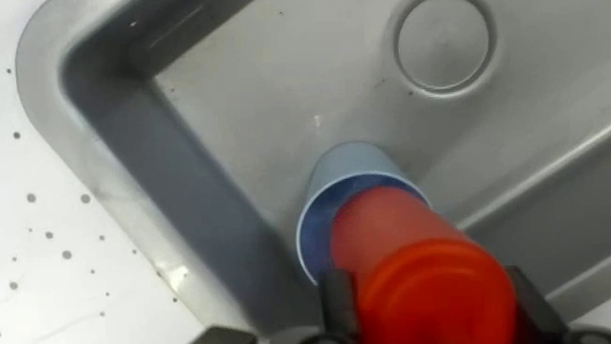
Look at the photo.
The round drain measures 1.5 in across.
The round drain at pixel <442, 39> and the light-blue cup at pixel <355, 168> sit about 3.0 in from each other.
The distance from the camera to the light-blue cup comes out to 9.2 in.
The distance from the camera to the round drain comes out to 10.7 in.
